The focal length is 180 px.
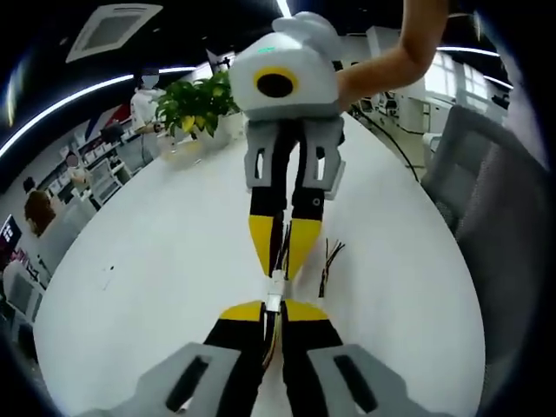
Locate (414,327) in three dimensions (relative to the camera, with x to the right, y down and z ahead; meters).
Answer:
(0.129, 0.105, 0.110)

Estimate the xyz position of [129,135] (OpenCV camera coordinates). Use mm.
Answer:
(-3588, -1956, 3084)

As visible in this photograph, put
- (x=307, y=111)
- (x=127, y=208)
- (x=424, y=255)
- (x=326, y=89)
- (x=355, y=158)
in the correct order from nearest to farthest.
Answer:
(x=326, y=89)
(x=307, y=111)
(x=424, y=255)
(x=355, y=158)
(x=127, y=208)

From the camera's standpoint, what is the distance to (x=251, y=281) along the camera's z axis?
0.196 m

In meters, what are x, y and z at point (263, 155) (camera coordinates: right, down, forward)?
(-0.011, -0.050, 0.146)

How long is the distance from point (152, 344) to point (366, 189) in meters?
0.384

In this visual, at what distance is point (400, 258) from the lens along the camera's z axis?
17.2 cm

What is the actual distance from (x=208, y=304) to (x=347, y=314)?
148mm

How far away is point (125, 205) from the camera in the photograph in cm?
49.6

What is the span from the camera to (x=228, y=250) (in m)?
0.241

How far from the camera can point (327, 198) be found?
13.3 centimetres

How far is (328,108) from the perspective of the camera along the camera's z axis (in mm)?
114

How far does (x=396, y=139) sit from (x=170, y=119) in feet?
9.527

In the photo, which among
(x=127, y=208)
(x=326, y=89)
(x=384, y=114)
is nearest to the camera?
(x=326, y=89)

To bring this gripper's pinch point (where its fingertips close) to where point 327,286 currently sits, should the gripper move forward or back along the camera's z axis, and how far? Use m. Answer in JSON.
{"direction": "forward", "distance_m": 0.049}

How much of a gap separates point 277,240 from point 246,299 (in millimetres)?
86

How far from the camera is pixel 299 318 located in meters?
0.080

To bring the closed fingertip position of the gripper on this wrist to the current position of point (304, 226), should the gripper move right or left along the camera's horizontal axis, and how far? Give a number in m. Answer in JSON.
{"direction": "right", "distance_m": 0.022}

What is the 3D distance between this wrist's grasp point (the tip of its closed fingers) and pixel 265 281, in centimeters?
7.3

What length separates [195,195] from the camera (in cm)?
39.3

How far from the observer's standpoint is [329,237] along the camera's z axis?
223 millimetres

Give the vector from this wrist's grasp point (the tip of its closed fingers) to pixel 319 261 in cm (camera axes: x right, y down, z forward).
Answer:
(5.0, 0.1, 7.5)

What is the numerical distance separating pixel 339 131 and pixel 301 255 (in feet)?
0.326

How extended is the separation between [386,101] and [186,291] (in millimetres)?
4197

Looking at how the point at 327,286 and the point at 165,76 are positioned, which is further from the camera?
the point at 165,76

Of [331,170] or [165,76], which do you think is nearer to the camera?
[331,170]

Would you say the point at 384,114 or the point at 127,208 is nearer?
the point at 127,208
